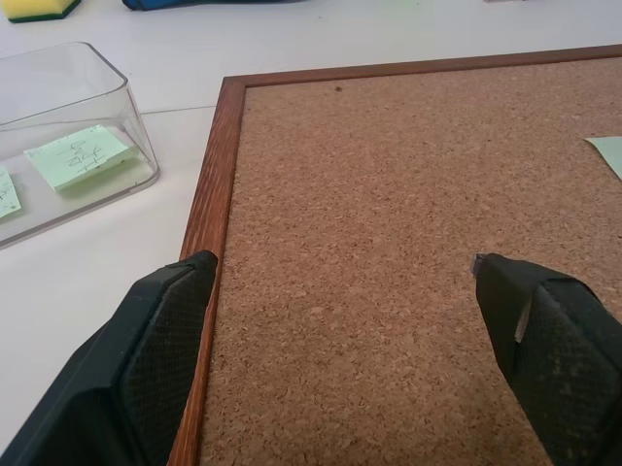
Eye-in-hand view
Prompt: Estimate depth: the surface at (204, 206). Use cm.
Response: 18.3 centimetres

Prompt: When you look at this photo, can you tell me which of the two, the surface at (233, 127) or the surface at (312, 344), is positioned farther away from the camera that took it?
Response: The surface at (233, 127)

Prompt: Which of the surface at (502, 83) or the surface at (180, 335) is the shorter distance from the camera?
Response: The surface at (180, 335)

Prompt: In this image, is the surface at (33, 274) over 12 centimetres away from the camera?
Response: Yes

